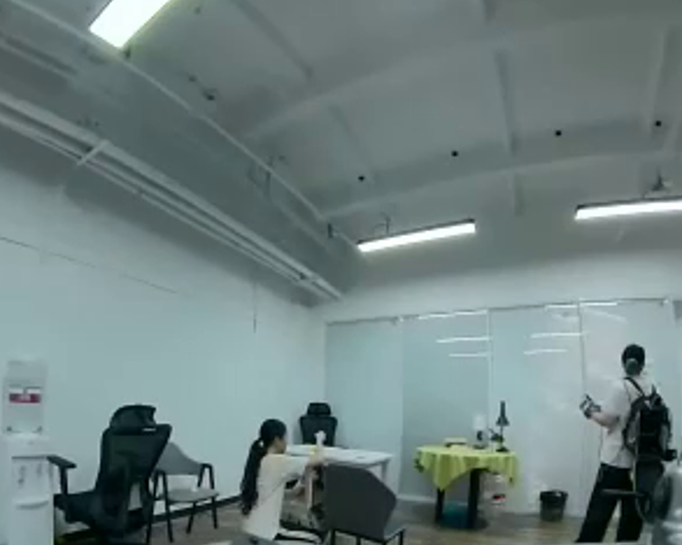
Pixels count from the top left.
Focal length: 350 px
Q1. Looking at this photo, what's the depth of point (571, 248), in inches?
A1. ~183.6 in

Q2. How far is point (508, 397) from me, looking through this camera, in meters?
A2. ~4.242 m

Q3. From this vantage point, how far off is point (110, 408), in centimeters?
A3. ~240.8 cm

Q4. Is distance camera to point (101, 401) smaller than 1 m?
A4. No

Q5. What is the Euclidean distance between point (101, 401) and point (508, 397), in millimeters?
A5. ~4595 mm

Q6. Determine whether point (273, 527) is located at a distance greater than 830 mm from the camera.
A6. Yes

